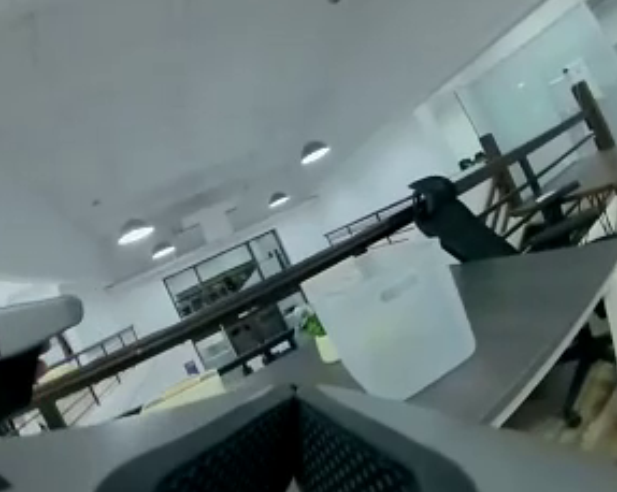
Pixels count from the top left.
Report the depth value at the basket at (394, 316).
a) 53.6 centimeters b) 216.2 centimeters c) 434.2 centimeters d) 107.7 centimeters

a) 53.6 centimeters

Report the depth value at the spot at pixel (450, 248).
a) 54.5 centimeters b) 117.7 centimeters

b) 117.7 centimeters

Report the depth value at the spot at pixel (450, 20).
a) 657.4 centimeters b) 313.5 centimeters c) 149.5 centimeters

b) 313.5 centimeters

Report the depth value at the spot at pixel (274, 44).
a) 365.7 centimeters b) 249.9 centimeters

a) 365.7 centimeters

